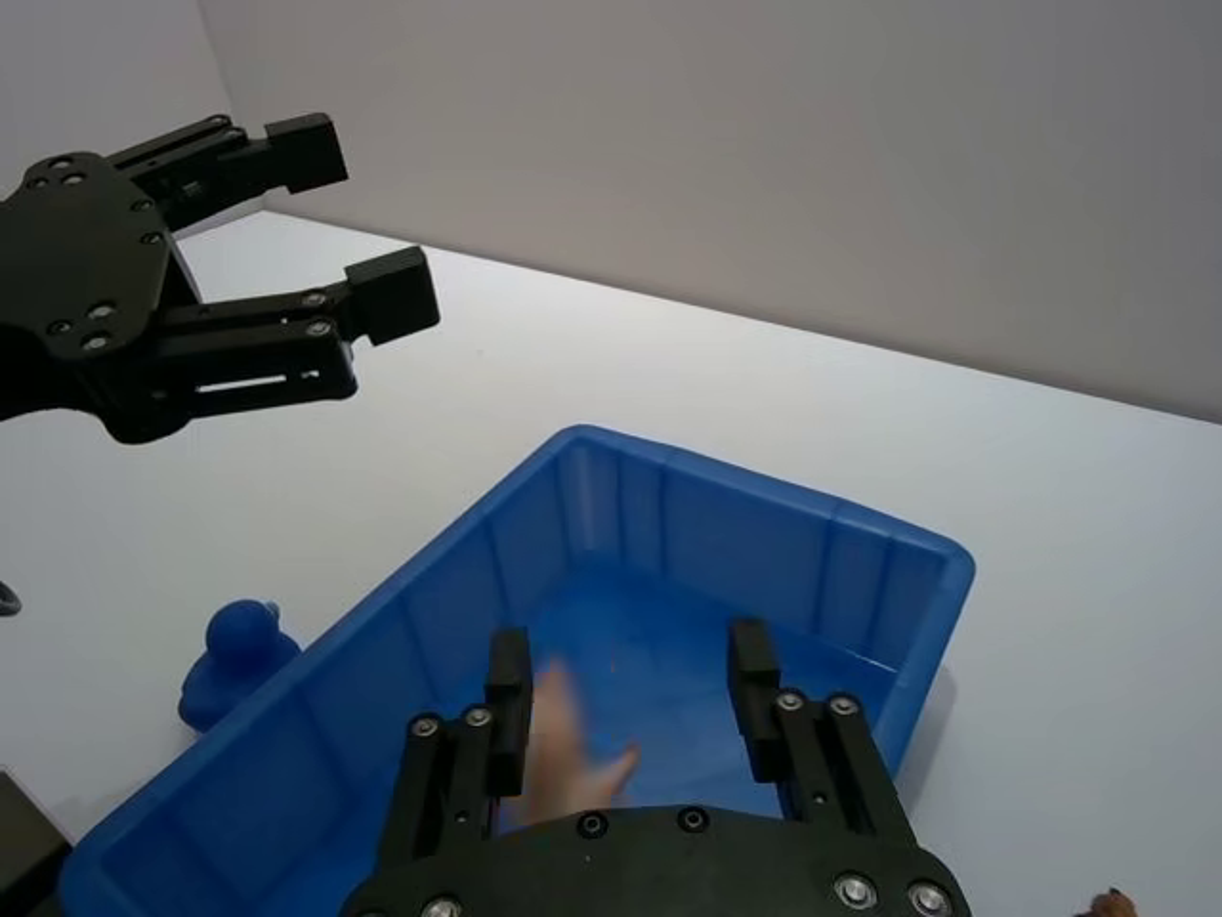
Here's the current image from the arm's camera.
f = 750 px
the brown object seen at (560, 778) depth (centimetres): 28.1
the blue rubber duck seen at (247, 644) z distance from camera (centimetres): 30.2
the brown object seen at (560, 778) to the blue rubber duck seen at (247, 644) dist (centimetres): 13.7
